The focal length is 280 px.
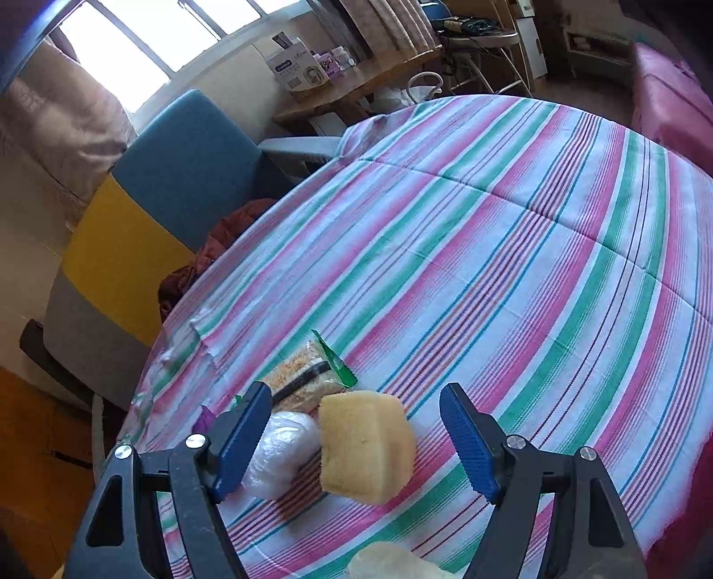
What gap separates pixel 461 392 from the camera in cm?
10.2

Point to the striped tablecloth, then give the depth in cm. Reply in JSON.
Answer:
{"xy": [490, 267], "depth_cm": 19.1}

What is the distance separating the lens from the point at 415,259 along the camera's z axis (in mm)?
228

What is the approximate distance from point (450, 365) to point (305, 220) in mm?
262

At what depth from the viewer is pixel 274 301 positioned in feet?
0.96

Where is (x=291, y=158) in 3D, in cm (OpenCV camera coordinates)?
(-15.5, -37.3, 58.4)

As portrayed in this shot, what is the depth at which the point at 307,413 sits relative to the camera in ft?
0.64

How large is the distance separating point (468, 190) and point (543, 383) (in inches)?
7.61

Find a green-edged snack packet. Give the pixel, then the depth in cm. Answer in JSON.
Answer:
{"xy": [308, 374], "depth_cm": 20.1}

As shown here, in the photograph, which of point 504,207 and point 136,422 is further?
point 136,422

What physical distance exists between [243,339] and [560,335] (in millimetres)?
299

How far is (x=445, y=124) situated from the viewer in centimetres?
31.3

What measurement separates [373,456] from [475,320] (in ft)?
0.39

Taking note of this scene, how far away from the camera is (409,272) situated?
0.741 ft

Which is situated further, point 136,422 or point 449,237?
point 136,422

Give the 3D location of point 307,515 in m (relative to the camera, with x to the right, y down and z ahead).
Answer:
(-0.036, 0.156, 0.163)

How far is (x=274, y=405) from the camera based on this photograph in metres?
0.20

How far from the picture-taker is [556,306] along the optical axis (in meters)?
0.15

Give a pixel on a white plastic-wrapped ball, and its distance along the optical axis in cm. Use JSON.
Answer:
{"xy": [281, 450], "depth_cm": 16.4}

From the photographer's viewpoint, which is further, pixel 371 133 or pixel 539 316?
pixel 371 133

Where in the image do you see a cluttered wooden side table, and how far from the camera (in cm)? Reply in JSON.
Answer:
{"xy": [357, 85], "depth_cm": 56.9}
